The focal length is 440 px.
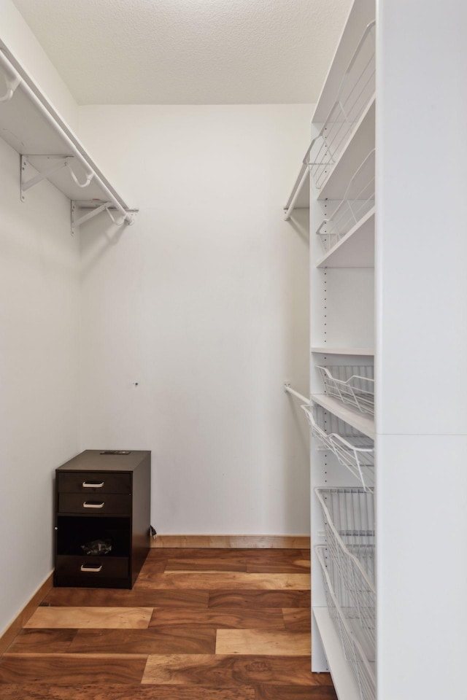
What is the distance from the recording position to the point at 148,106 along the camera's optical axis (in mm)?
2609

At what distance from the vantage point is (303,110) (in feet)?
8.56

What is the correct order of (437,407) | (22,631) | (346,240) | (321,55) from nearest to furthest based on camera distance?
(437,407) < (346,240) < (22,631) < (321,55)

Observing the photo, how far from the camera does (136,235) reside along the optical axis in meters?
2.63

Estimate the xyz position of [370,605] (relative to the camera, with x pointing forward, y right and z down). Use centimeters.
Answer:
(135, 42, 79)

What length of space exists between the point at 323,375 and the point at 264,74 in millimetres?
1702

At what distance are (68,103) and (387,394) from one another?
8.23 ft

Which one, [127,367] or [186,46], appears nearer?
[186,46]

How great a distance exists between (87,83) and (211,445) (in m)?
2.16

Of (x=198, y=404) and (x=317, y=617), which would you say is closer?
(x=317, y=617)

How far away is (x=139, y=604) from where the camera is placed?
2.03m

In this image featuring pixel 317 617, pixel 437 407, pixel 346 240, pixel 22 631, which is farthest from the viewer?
pixel 22 631

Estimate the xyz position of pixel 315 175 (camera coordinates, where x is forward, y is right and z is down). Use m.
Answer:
(1.74, 0.33, -0.69)

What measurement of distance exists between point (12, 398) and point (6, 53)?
1.23 metres

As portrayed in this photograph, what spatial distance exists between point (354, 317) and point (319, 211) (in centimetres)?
43

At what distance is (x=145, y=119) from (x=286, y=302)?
1.38 meters

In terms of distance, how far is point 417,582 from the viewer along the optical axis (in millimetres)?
851

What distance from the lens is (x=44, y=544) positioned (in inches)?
83.7

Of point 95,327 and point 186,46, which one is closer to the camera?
point 186,46

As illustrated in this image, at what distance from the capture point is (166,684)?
1535 mm

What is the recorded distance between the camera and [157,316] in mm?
2627

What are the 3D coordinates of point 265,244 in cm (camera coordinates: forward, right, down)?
(263, 20, -63)

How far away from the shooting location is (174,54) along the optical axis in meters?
2.16
